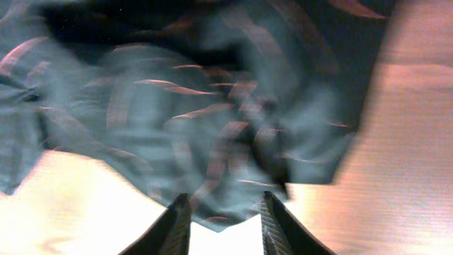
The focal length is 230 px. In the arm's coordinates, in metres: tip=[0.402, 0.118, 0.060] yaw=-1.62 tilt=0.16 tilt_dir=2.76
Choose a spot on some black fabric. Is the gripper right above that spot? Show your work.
Black fabric: pixel (203, 92)
Spot straight below the gripper: (230, 125)
Offset right in the image: about -0.017 m
Offset up in the image: about 0.022 m
Image right, in the arm's axes = (cos(yaw), sin(yaw)) = (cos(-1.62), sin(-1.62)) = (-0.049, -0.999)
Image up, in the arm's axes = (-sin(yaw), cos(yaw)) = (0.999, -0.049)
Move = offset right * image right + offset up * image up = -0.017 * (-0.049, -0.999) + 0.022 * (0.999, -0.049) = (0.023, 0.016) m
New position = tip + move = (0.402, 0.118) + (0.023, 0.016) = (0.425, 0.134) m
Distance to move = sqrt(0.023^2 + 0.016^2) = 0.028 m
Lined up (within 0.02 m)? 0.028 >= 0.02, so no
